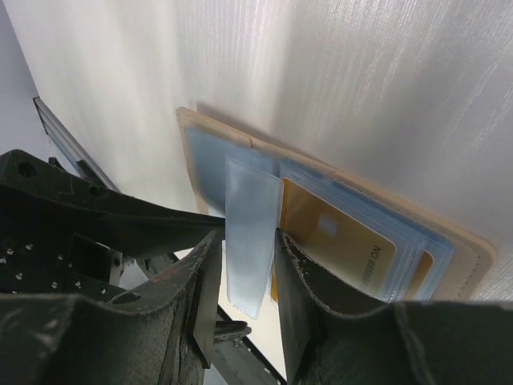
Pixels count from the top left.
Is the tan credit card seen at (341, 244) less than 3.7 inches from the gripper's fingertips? Yes.
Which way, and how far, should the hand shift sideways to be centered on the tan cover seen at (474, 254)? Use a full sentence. In the left-right direction, the tan cover seen at (474, 254) is displaced from the claw by 7.1 centimetres to the right.
